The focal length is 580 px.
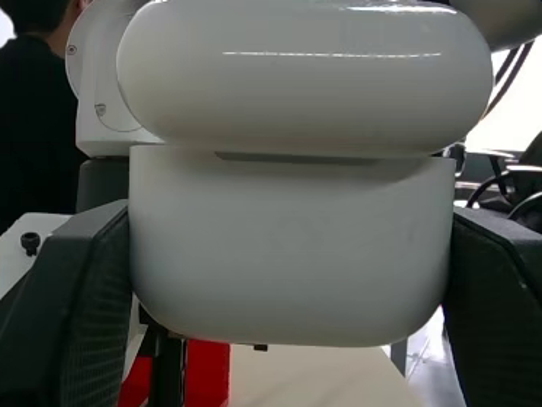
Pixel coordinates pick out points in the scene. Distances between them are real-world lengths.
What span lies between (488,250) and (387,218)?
1.4 cm

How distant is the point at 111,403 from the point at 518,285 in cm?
5.4

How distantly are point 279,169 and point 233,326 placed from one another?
0.082ft

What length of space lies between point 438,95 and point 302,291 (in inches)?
1.31

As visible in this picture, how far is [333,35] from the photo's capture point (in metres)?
0.074

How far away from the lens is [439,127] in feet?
0.249

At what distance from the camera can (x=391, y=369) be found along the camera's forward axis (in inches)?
17.63

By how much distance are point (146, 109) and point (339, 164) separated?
0.093 ft

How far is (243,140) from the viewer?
0.079 meters

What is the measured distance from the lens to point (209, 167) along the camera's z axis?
8.4cm

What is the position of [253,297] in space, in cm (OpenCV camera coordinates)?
(-0.3, 1.4, 8.5)

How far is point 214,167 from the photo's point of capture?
0.084 m

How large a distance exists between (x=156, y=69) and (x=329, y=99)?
0.023 m

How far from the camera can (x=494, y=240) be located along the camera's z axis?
7.9 centimetres

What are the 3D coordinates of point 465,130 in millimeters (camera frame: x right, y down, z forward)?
(26, -10, 78)

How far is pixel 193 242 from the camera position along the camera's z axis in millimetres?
85

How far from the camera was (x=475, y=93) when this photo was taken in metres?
0.075

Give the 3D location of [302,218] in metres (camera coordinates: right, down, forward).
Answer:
(0.005, 0.002, 0.084)
